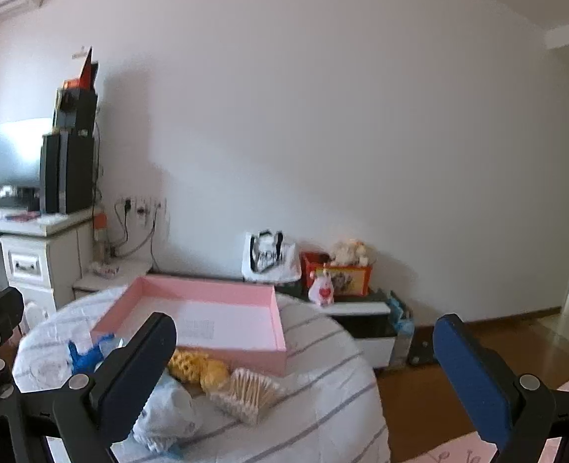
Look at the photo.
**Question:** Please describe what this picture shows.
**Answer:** A gripper with two black fingers faces a room in which a pale surface holds a shallow pink-rimmed container and several assorted items, with a plain wall behind.

**Question:** Range to the point at (x=167, y=415) in meters? Round it. Digits only.
**Answer:** 0.2

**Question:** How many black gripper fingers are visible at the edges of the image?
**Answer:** Two

**Question:** Is the box at (x=202, y=323) at less than 0.4 m from the camera? Return a boolean.
**Answer:** false

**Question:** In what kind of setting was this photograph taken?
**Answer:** An indoor room

**Question:** Estimate the camera's range to the point at (x=200, y=367). (in meters) Round it. Digits only.
**Answer:** 0.4

